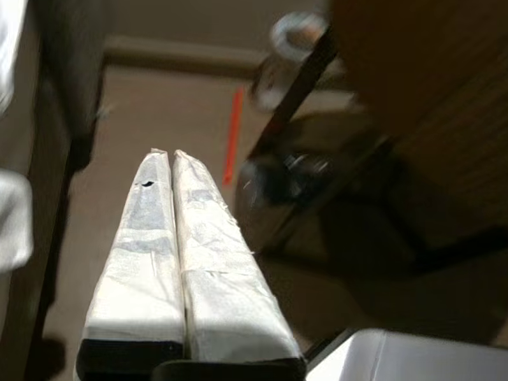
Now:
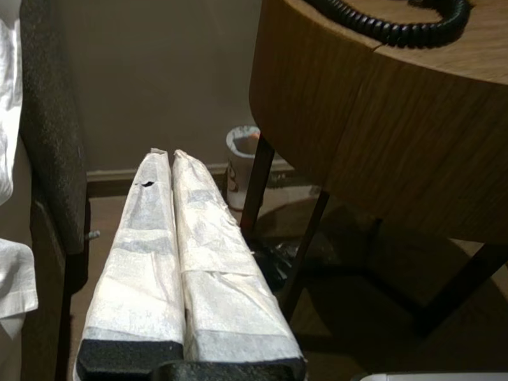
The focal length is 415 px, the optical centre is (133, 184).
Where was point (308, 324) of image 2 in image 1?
[309, 243]
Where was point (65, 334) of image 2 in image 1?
[62, 214]
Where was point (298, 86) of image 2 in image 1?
[417, 8]
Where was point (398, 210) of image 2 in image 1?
[481, 196]
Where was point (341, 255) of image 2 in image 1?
[363, 179]
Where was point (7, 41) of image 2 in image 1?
out of view
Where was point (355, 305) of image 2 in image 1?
[361, 233]
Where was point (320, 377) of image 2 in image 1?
[305, 294]
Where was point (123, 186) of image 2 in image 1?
[143, 62]
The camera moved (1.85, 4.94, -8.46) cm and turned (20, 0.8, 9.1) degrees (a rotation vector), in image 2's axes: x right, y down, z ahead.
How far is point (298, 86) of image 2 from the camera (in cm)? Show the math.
Match in image 1: (417, 8)
Lens distortion: small
Without the rotation = (417, 8) rotated by (-20, -0.8, -9.1) degrees = (365, 126)
Parallax in x = 365 - 298 = 67 px
Pixels from centre = 365 - 133 = 232 px
Depth = (focal length * move right - pixels from centre * move ahead) / parallax = (415 * 1.85 - 232 * (-8.46)) / 67 = (767.75 - (-1962.72)) / 67 = 2730.47 / 67 = 40.8 cm
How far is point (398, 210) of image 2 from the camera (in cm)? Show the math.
Match in image 1: (481, 196)
Lens distortion: small
Without the rotation = (481, 196) rotated by (-20, -0.8, -9.1) degrees = (497, 288)
Parallax in x = 497 - 398 = 99 px
Pixels from centre = 497 - 133 = 364 px
Depth = (focal length * move right - pixels from centre * move ahead) / parallax = (415 * 1.85 - 364 * (-8.46)) / 99 = (767.75 - (-3079.44)) / 99 = 3847.19 / 99 = 38.9 cm
